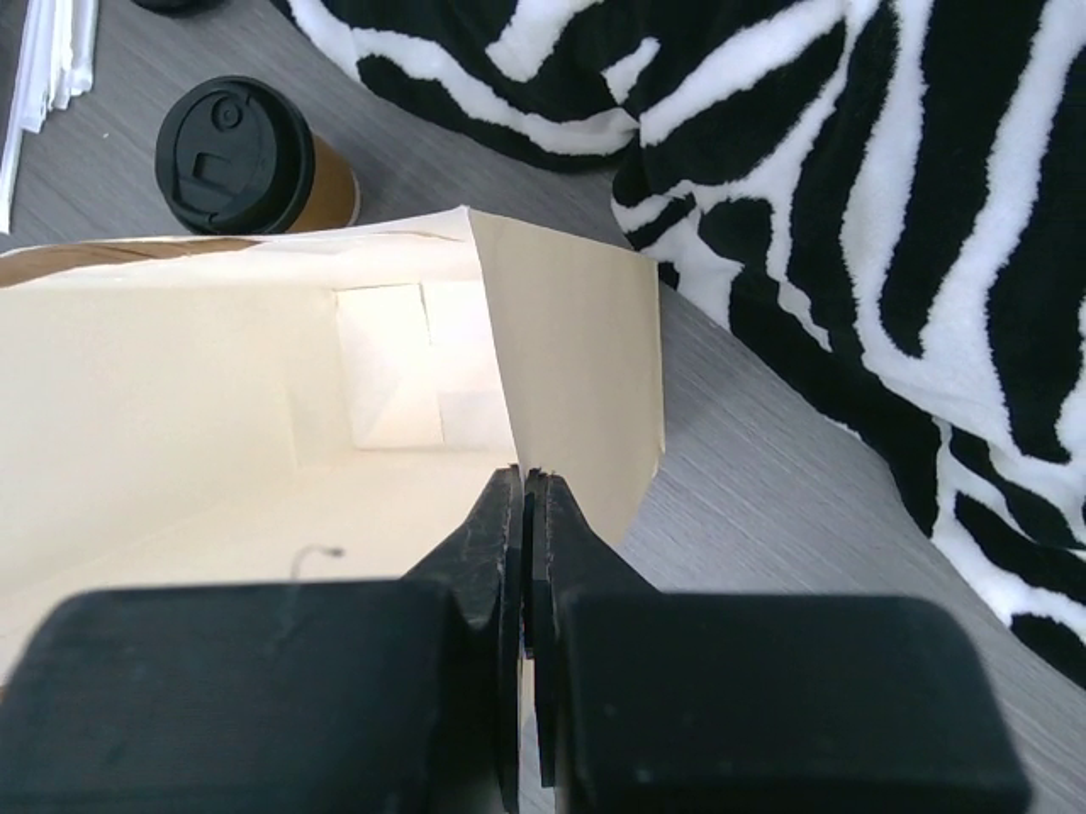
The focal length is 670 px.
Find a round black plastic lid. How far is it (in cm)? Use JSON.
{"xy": [235, 143], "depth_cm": 33.8}
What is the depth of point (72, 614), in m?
0.03
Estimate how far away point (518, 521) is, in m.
0.11
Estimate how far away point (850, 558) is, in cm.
39.8
